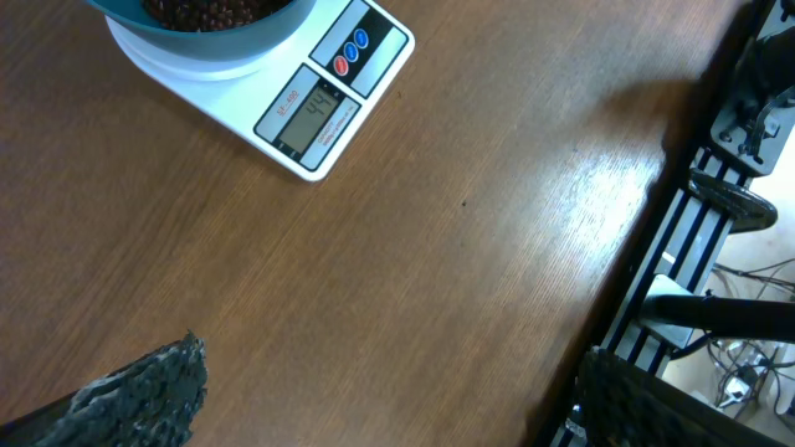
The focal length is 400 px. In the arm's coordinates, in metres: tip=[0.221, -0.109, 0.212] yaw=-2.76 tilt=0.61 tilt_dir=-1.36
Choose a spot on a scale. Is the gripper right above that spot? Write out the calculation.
Scale: pixel (293, 97)
Spot straight below the gripper: (363, 307)
Offset right in the image ≈ -0.057 m
Offset up in the image ≈ 0.159 m
Image right, in the arm's axes = (cos(yaw), sin(yaw)) = (cos(-2.76), sin(-2.76)) = (-0.928, -0.372)
Image up, in the arm's axes = (-sin(yaw), cos(yaw)) = (0.372, -0.928)
Move = offset right × image right + offset up × image up = -0.057 × (-0.928, -0.372) + 0.159 × (0.372, -0.928) = (0.112, -0.126) m
Target = tip + move = (0.221, -0.109) + (0.112, -0.126) = (0.333, -0.235) m
Length of the move = √(0.112² + (-0.126)²) = 0.169 m
Lined up (within 0.02 m)? 0.169 ≥ 0.02, so no
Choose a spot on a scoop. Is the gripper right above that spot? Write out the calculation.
Scoop: pixel (236, 44)
Spot straight below the gripper: (363, 307)
Offset right in the image ≈ -0.084 m
Offset up in the image ≈ 0.164 m
Image right, in the arm's axes = (cos(yaw), sin(yaw)) = (cos(-2.76), sin(-2.76)) = (-0.928, -0.372)
Image up, in the arm's axes = (-sin(yaw), cos(yaw)) = (0.372, -0.928)
Move = offset right × image right + offset up × image up = -0.084 × (-0.928, -0.372) + 0.164 × (0.372, -0.928) = (0.139, -0.121) m
Target = tip + move = (0.221, -0.109) + (0.139, -0.121) = (0.360, -0.230) m
Length of the move = √(0.139² + (-0.121)²) = 0.184 m
Lined up (within 0.02 m)? 0.184 ≥ 0.02, so no
